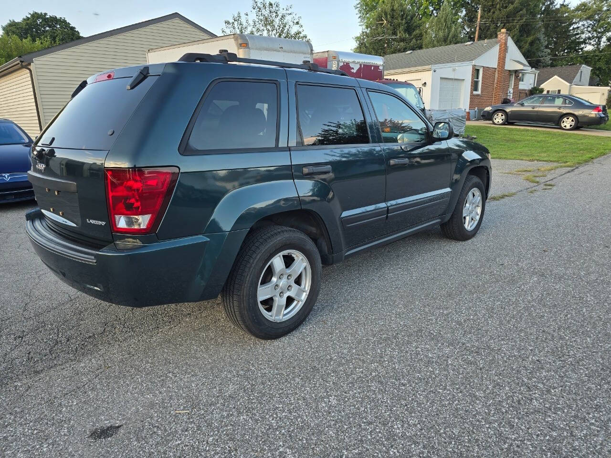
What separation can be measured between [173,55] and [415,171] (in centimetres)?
819

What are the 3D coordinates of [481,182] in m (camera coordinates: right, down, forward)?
(2.16, -0.57, 5.23)

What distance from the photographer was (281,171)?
2898 millimetres

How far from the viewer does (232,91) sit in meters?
2.77

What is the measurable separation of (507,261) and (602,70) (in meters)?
66.3

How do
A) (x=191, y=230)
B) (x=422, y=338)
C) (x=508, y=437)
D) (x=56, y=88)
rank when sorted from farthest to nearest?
(x=56, y=88) > (x=422, y=338) > (x=191, y=230) > (x=508, y=437)

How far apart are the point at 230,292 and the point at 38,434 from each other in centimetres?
123

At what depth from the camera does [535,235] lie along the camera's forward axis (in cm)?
532

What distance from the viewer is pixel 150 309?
352 centimetres

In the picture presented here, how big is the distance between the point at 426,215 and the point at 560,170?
24.9 ft

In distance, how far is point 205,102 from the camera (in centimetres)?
260

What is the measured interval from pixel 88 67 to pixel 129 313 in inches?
665

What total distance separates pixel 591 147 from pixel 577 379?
46.8 feet

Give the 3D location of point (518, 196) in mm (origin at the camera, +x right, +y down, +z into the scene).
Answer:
(3769, -570, 7562)

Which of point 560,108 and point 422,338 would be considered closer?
point 422,338

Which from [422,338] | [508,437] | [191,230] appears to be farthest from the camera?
[422,338]

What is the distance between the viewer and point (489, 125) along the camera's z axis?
21375 millimetres

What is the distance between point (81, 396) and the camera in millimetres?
2439

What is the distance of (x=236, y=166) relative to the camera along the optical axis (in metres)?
2.64

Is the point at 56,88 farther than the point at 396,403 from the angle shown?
Yes

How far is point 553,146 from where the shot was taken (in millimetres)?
14203

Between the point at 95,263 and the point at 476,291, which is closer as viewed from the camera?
the point at 95,263

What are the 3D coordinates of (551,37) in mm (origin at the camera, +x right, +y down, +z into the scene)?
(31464, -24553, 54781)
